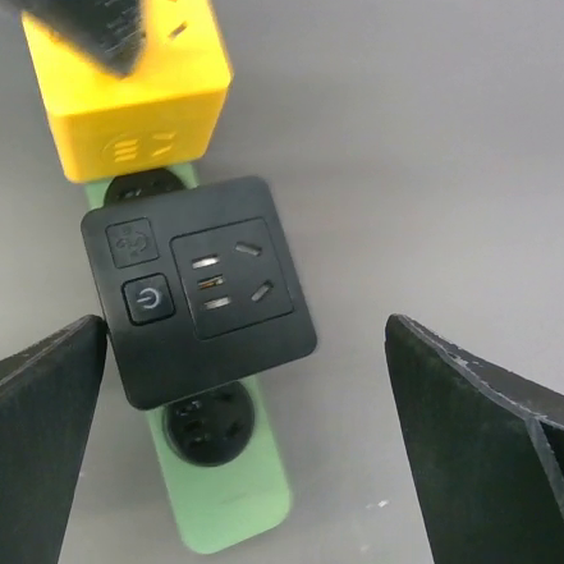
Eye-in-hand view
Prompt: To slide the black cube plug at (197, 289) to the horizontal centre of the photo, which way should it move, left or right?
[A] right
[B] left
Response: A

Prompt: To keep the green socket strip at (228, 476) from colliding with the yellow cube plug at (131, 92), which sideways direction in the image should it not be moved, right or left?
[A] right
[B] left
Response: B

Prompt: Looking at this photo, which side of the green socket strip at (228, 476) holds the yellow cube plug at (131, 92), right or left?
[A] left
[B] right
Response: A

